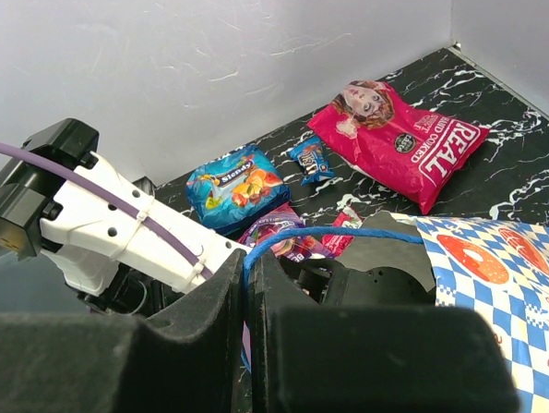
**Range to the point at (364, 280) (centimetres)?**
Roughly 26.0 centimetres.

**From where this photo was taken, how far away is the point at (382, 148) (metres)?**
Roughly 0.574 metres.

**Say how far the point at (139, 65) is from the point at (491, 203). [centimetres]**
Roughly 62.4 centimetres.

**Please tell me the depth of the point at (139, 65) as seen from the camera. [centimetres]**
Roughly 64.9 centimetres.

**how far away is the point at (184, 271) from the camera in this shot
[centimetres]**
Roughly 28.6 centimetres.

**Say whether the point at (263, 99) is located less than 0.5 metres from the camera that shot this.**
Nope.

